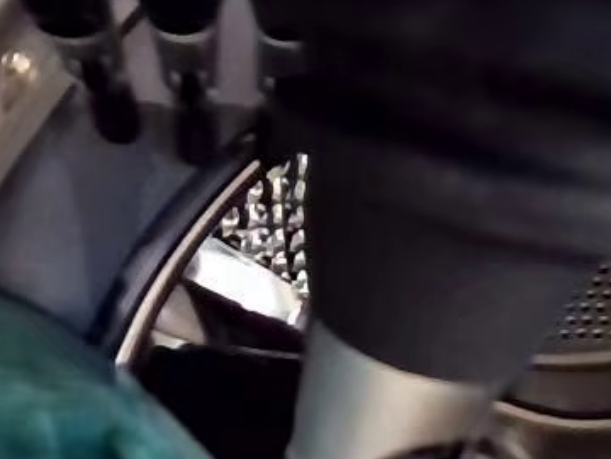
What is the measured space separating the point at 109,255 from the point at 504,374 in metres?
0.108

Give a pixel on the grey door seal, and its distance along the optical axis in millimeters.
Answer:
(67, 228), 139 millimeters

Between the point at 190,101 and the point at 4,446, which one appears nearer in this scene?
the point at 4,446

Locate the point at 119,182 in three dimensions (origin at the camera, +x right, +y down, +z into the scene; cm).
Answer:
(-4.8, -1.2, 12.9)

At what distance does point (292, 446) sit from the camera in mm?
82

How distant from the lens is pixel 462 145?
0.159 ft

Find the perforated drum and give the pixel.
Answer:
(269,211)

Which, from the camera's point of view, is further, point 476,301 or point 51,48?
point 51,48

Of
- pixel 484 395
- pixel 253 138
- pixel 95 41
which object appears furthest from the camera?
pixel 253 138

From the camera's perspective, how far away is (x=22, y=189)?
132 mm

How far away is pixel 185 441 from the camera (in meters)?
0.086

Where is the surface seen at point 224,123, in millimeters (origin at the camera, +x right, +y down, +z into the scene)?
(-21, -27, 130)

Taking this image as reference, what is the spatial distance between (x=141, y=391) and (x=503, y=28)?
100mm

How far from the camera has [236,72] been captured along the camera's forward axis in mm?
143

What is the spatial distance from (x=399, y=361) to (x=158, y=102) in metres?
0.096

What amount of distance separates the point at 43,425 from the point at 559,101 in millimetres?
85

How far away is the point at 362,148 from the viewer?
0.050 meters

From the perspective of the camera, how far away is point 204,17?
8.1 centimetres

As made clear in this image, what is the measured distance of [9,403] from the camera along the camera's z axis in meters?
0.094
